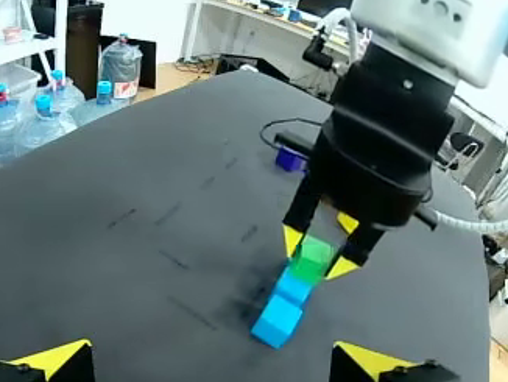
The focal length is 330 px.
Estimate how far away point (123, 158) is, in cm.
42.0
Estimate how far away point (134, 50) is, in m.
1.846
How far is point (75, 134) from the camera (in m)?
0.438
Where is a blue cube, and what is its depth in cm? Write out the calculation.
Position in the image: (278, 321)
Edges: (265, 341), (289, 303)
Apparent size = √((289 - 265)² + (341 - 303)²) = 45 px
Physical size ≈ 3.9 cm
Distance = focal length × physical size / apparent size = 330 × 3.9 / 45 = 28.6 cm
